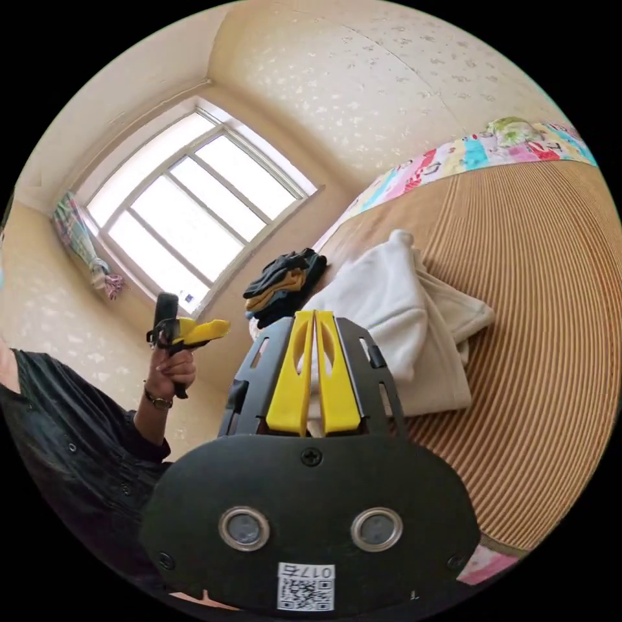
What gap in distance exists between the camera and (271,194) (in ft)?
5.063

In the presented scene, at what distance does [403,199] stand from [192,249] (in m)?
1.648

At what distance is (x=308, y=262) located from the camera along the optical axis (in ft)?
2.323

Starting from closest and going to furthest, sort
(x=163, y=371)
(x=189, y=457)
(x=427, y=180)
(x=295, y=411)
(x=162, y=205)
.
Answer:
(x=189, y=457)
(x=295, y=411)
(x=163, y=371)
(x=427, y=180)
(x=162, y=205)

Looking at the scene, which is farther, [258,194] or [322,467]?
[258,194]

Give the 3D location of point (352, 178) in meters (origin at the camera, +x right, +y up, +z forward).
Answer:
(0.415, 1.340, 1.408)

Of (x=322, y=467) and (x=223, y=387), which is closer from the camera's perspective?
(x=322, y=467)

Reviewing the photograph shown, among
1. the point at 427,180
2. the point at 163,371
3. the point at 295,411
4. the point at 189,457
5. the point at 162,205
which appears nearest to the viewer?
the point at 189,457

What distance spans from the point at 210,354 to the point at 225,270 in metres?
0.746

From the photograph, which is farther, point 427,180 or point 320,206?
point 320,206

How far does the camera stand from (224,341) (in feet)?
4.850

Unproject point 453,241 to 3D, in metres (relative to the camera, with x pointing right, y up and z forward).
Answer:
(0.278, 0.147, 0.266)

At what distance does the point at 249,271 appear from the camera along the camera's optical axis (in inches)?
58.80

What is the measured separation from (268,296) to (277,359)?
1.819 feet

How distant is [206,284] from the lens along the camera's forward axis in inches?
56.73

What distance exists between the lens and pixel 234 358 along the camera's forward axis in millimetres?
1503

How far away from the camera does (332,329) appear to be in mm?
104

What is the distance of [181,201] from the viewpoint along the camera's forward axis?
1.243 metres

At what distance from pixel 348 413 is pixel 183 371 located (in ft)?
1.121

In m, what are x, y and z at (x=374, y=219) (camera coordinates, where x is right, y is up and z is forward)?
(0.269, 0.408, 0.654)

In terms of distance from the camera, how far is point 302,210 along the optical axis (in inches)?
60.43

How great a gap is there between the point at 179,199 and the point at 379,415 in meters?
2.080

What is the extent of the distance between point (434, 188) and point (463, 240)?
1.261ft
